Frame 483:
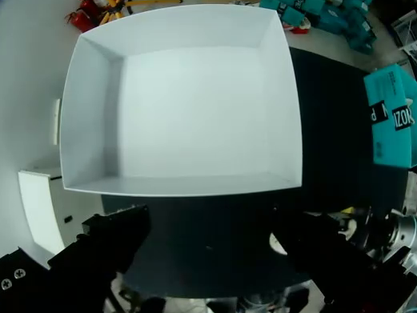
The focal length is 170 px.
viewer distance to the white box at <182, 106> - 33.9 cm
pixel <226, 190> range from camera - 21.9 cm
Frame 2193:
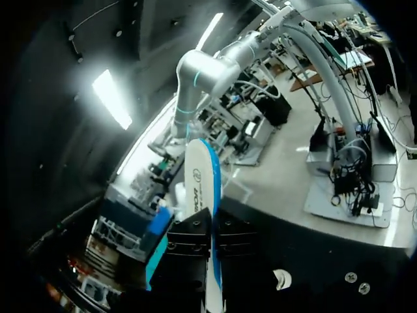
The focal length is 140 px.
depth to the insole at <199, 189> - 12.3 cm
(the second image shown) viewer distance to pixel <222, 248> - 6.9 cm
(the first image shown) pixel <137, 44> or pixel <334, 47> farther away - pixel <334, 47>
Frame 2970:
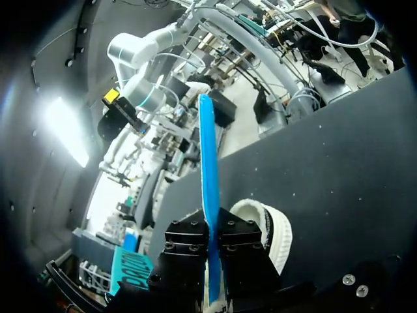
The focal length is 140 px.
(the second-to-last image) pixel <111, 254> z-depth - 224.6 cm
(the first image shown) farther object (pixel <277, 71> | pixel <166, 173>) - pixel <166, 173>
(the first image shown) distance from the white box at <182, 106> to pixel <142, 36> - 17.7 cm
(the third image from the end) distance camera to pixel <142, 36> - 26.6 cm
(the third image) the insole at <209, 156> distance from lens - 9.2 cm
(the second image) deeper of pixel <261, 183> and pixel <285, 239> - pixel <261, 183>
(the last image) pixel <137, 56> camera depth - 32.6 cm
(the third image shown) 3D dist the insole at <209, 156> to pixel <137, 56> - 50.7 cm
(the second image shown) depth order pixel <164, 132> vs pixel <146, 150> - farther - pixel <146, 150>
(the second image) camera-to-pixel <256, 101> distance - 190.4 cm
